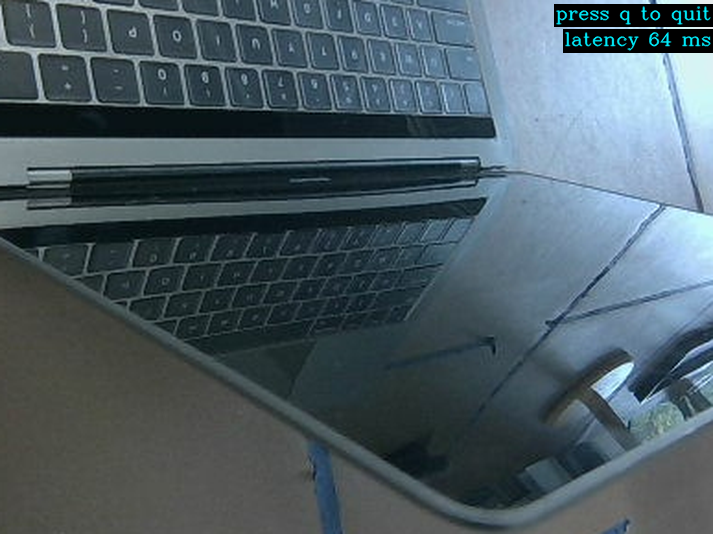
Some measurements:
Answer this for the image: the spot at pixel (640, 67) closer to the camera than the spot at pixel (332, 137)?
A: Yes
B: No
B

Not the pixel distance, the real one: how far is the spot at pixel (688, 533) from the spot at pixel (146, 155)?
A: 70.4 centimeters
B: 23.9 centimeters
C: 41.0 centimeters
C

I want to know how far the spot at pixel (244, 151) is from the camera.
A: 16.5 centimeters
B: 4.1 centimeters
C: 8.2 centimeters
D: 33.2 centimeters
D

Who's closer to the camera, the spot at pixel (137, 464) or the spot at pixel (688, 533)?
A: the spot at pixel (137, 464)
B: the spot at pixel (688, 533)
A

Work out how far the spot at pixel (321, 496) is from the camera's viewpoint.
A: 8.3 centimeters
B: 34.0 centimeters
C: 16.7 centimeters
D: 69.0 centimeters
B

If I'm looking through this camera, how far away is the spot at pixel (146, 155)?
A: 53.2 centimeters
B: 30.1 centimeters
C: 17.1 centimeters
B

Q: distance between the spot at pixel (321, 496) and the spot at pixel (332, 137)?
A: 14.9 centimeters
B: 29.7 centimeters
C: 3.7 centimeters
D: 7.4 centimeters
A

